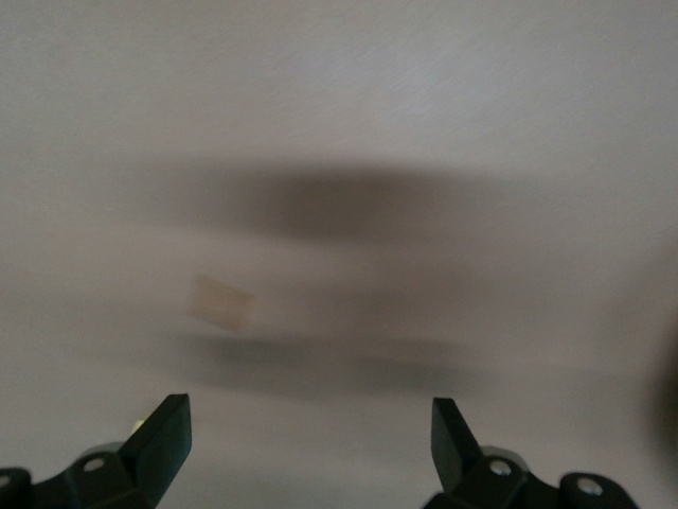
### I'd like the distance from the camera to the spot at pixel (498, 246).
182 mm.

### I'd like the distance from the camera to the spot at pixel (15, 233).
208 mm.

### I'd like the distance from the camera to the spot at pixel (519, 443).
205 mm.

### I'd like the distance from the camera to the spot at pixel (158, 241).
199 mm.

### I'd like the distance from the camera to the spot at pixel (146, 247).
201 mm.

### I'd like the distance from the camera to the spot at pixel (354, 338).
201 mm.

